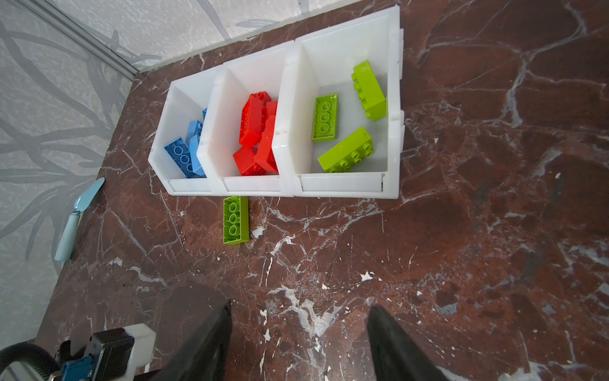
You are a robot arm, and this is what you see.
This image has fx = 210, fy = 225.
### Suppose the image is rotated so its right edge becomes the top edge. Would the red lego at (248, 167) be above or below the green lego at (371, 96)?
below

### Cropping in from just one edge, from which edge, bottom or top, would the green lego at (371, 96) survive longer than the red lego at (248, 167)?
bottom

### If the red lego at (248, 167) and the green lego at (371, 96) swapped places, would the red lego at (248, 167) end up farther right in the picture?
yes

